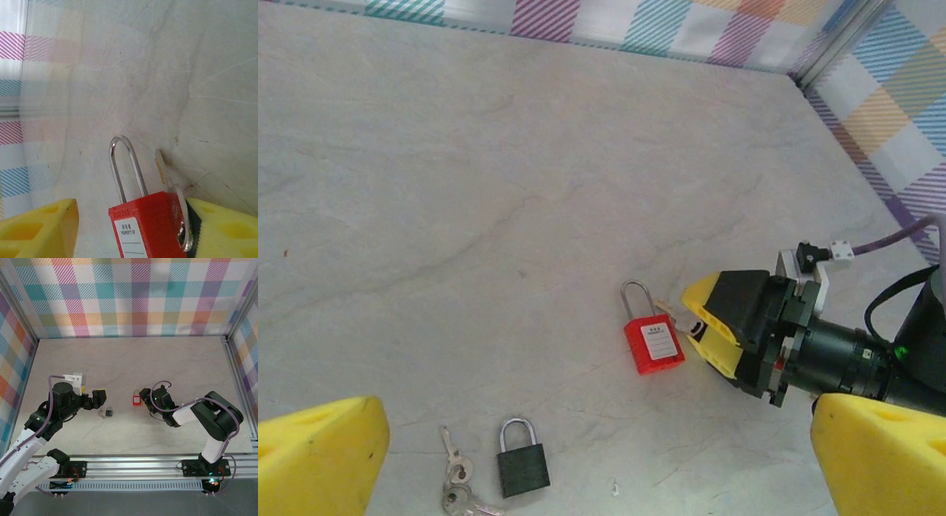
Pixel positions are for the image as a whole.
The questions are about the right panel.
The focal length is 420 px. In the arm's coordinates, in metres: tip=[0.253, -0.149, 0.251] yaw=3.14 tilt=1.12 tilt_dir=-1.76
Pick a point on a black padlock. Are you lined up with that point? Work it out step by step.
Black padlock: at (522, 467)
Going straight down, the gripper lands at: (467, 514)
Error right in the picture ≈ 0.031 m
Error up in the picture ≈ 0.027 m
Picture right, in the arm's axes = (cos(yaw), sin(yaw)) = (cos(3.14), sin(3.14)) = (-1.000, 0.002)
Picture up, in the arm's axes = (-sin(yaw), cos(yaw)) = (-0.002, -1.000)
Move = error right * picture right + error up * picture up = 0.031 * (-1.000, 0.002) + 0.027 * (-0.002, -1.000) = (-0.031, -0.027) m
New position = tip + move = (0.253, -0.149) + (-0.031, -0.027) = (0.222, -0.176) m
Distance to move = sqrt((-0.031)^2 + (-0.027)^2) = 0.041 m
Lined up (within 0.02 m)? 0.041 >= 0.02, so no
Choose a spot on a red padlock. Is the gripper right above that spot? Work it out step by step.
Red padlock: at (652, 340)
Going straight down, the gripper lands at: (467, 514)
Error right in the picture ≈ 0.132 m
Error up in the picture ≈ 0.130 m
Picture right, in the arm's axes = (cos(yaw), sin(yaw)) = (cos(3.14), sin(3.14)) = (-1.000, 0.002)
Picture up, in the arm's axes = (-sin(yaw), cos(yaw)) = (-0.002, -1.000)
Move = error right * picture right + error up * picture up = 0.132 * (-1.000, 0.002) + 0.130 * (-0.002, -1.000) = (-0.132, -0.130) m
New position = tip + move = (0.253, -0.149) + (-0.132, -0.130) = (0.121, -0.279) m
Distance to move = sqrt((-0.132)^2 + (-0.130)^2) = 0.185 m
Lined up (within 0.02 m)? 0.185 >= 0.02, so no
